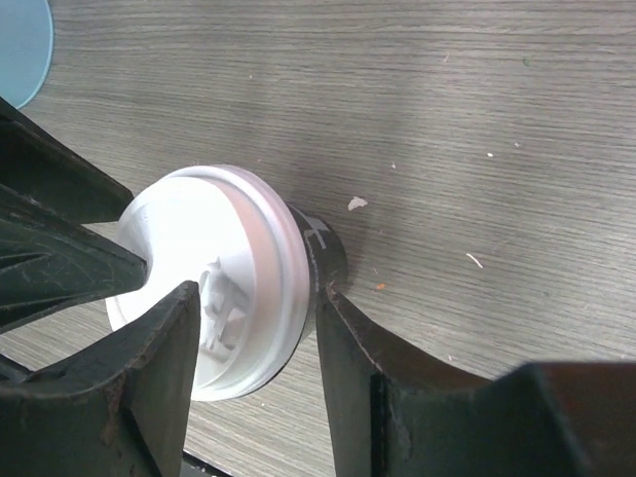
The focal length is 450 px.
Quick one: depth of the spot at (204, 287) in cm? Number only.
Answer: 15.1
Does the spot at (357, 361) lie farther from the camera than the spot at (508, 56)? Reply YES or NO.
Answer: NO
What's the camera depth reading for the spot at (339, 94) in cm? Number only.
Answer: 24.2
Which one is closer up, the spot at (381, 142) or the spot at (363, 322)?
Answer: spot at (363, 322)
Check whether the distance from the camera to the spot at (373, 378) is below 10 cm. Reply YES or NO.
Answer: YES
